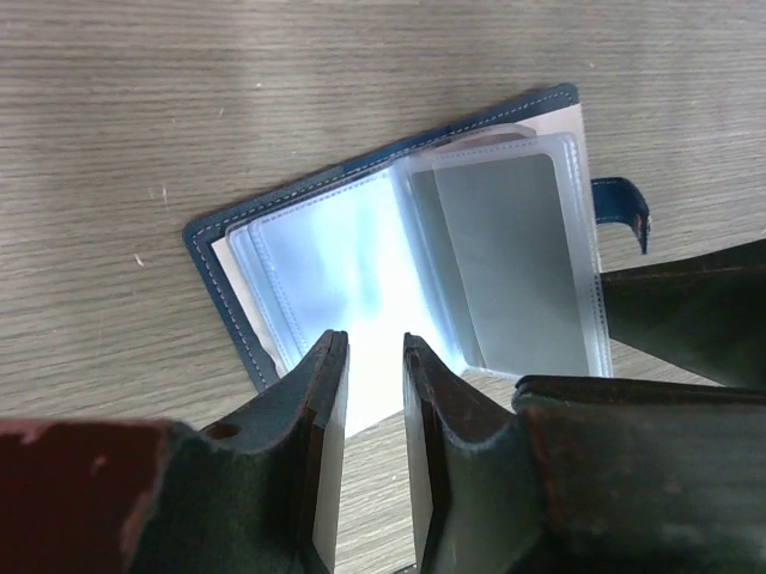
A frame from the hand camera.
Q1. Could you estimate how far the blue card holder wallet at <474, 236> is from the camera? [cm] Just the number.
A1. 16.8

